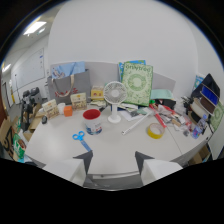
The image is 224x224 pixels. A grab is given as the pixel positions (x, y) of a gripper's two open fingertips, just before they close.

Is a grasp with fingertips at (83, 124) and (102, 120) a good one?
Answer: Yes

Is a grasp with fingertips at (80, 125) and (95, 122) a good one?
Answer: No

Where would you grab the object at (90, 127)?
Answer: [[83, 124], [102, 123]]

